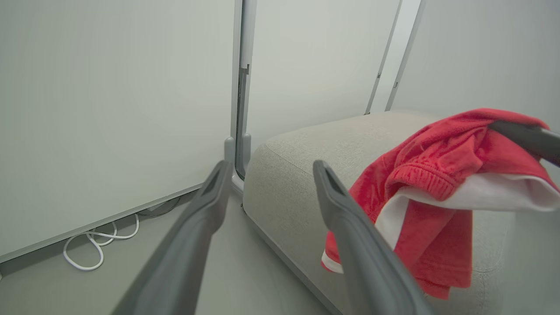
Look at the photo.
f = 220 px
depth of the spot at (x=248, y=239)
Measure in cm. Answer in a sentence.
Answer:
The camera is separated from the spot at (x=248, y=239) by 68.4 centimetres.
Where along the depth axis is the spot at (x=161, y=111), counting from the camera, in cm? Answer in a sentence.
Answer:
The estimated depth of the spot at (x=161, y=111) from the camera is 58.6 centimetres.
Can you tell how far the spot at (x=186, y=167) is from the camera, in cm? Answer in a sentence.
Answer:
The spot at (x=186, y=167) has a depth from the camera of 71.5 centimetres.
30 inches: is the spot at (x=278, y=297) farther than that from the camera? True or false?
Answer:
False.
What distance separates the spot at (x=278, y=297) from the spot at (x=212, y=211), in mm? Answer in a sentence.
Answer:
From the spot at (x=278, y=297) to the spot at (x=212, y=211) it is 575 millimetres.
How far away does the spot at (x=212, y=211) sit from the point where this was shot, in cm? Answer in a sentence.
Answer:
Measured from the camera, the spot at (x=212, y=211) is 7.8 centimetres away.
